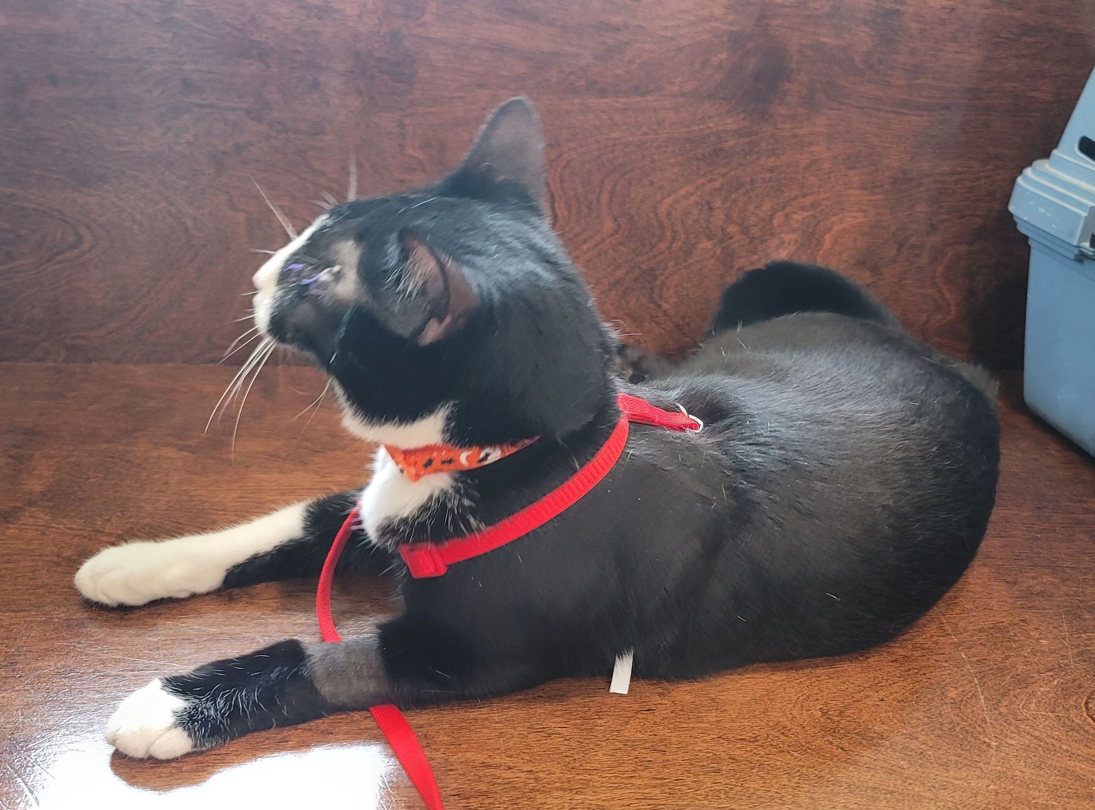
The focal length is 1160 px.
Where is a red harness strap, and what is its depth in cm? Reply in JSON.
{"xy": [546, 504], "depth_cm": 43.6}
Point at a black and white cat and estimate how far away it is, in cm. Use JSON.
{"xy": [647, 546], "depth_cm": 44.5}
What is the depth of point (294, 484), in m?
0.59
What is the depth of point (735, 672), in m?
0.50
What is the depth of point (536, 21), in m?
0.63
